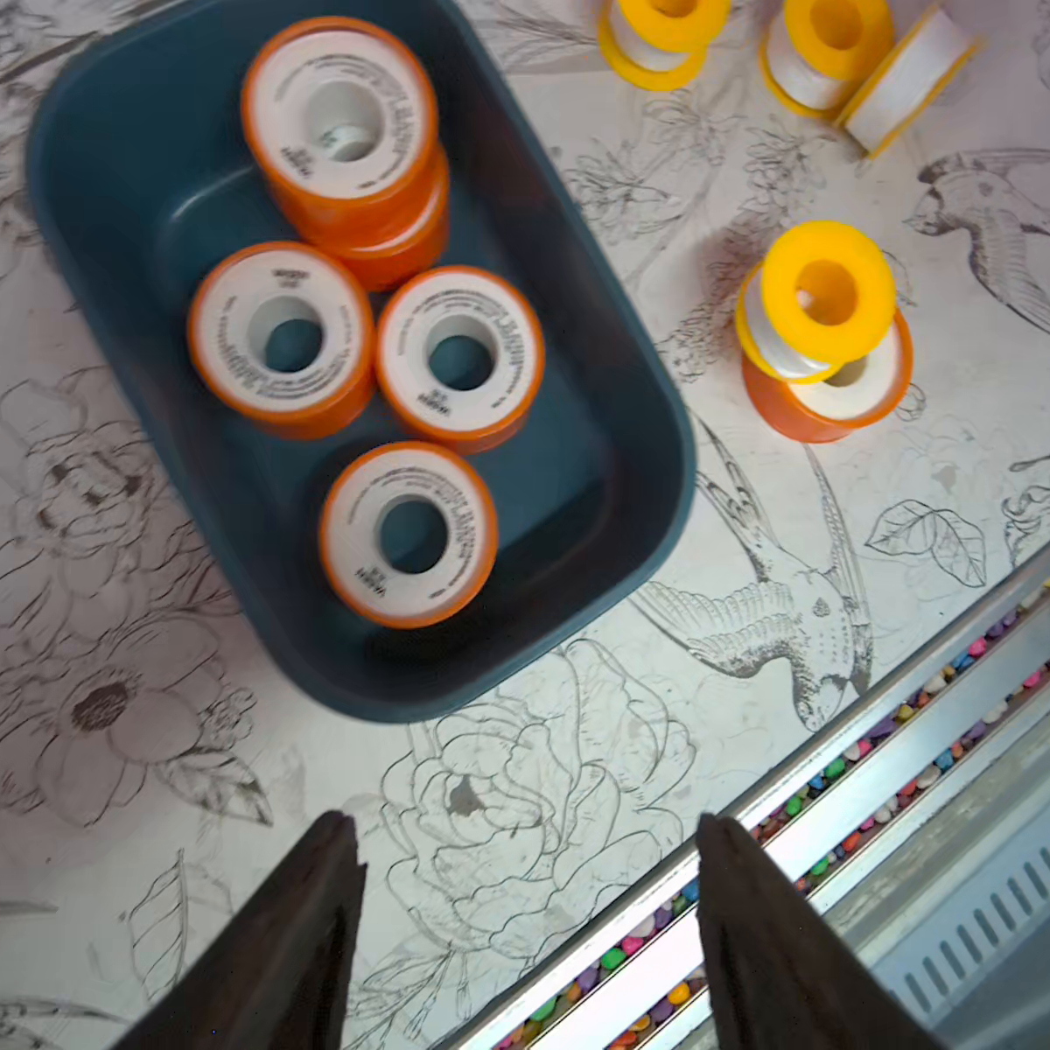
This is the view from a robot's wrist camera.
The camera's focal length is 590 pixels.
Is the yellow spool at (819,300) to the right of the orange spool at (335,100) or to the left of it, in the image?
right
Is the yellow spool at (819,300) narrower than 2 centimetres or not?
no
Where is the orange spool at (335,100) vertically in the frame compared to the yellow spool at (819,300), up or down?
up
